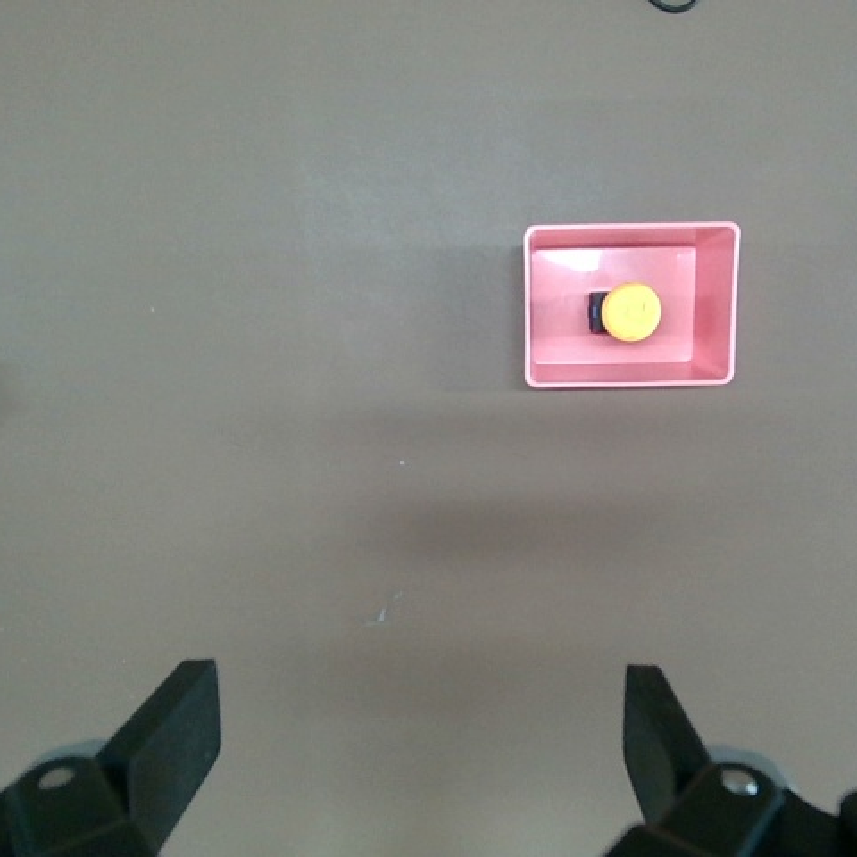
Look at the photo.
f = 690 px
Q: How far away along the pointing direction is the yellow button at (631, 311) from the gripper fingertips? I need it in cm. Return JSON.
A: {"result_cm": 31.0}
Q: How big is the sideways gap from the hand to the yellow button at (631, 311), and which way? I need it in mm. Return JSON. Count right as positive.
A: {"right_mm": 118}
